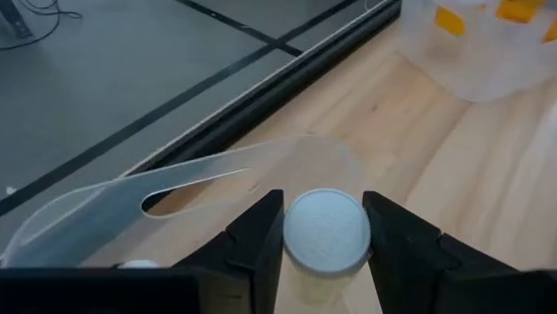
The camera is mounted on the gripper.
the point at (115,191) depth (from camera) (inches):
5.5
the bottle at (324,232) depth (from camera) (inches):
3.7
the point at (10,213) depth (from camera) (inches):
47.6
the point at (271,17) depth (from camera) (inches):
89.1
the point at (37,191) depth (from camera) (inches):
50.0
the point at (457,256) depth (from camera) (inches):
2.4
